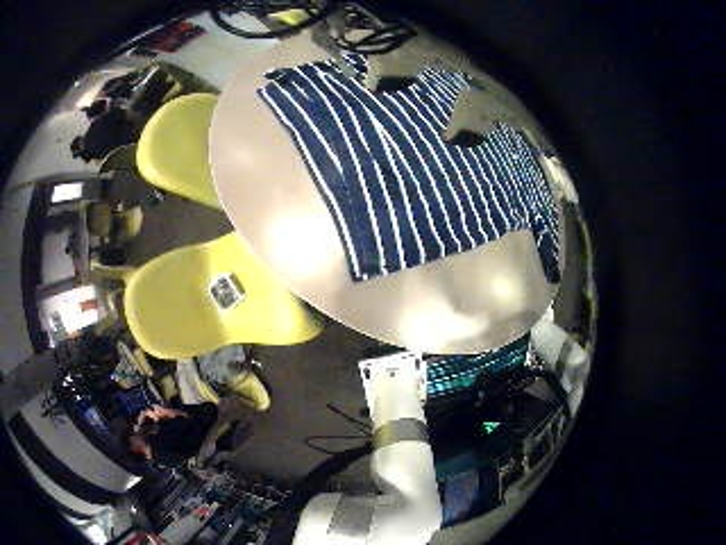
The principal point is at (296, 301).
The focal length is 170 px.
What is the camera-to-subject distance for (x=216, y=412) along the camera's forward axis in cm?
96.7

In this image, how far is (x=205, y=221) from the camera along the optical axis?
1271 millimetres

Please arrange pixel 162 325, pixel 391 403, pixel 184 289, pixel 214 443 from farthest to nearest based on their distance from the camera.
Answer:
1. pixel 214 443
2. pixel 184 289
3. pixel 162 325
4. pixel 391 403

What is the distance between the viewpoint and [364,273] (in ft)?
0.735

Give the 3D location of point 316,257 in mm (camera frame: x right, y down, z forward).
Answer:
(33, -67, 251)

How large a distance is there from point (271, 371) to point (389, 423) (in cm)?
129.9

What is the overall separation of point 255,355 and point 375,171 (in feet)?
4.731

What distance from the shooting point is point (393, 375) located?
11.34 inches

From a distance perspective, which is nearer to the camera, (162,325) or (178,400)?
(162,325)

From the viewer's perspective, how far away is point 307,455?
1.606 m

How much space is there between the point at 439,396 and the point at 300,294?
397 millimetres

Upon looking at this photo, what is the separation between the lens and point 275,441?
5.632 feet

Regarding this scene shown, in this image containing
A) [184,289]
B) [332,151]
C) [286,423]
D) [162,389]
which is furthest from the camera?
[162,389]

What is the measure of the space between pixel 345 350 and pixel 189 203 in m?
1.844

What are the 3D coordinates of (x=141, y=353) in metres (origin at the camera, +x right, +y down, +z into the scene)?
(-1.967, 0.656, 1.652)

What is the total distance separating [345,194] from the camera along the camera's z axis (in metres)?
0.207

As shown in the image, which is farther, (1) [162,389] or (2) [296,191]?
(1) [162,389]

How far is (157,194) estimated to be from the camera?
1267 mm

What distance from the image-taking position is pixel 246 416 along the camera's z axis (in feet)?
3.752

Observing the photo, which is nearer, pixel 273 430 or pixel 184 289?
pixel 184 289

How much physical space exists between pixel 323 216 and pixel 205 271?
0.686 m

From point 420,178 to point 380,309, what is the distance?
203 mm

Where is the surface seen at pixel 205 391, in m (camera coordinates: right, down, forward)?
(-0.632, 0.633, 1.026)
